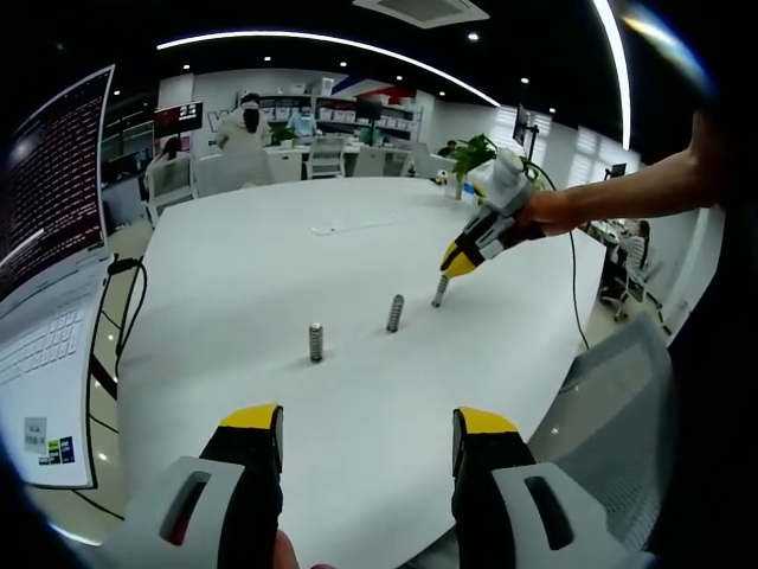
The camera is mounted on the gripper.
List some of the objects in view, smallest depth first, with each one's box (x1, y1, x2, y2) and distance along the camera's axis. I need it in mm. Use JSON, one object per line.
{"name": "metal spring", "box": [309, 324, 323, 363], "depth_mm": 262}
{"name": "metal spring", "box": [386, 294, 404, 333], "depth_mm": 328}
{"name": "green potted plant", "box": [451, 134, 497, 183], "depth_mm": 767}
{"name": "white office chair", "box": [194, 149, 274, 197], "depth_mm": 950}
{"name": "black computer monitor", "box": [513, 104, 528, 146], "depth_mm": 1515}
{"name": "white office chair", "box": [411, 141, 456, 179], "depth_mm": 1850}
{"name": "white office chair", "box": [307, 136, 347, 179], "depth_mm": 2726}
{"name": "green potted plant", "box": [271, 128, 297, 147], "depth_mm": 2879}
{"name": "black computer monitor", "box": [355, 98, 383, 121], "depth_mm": 3400}

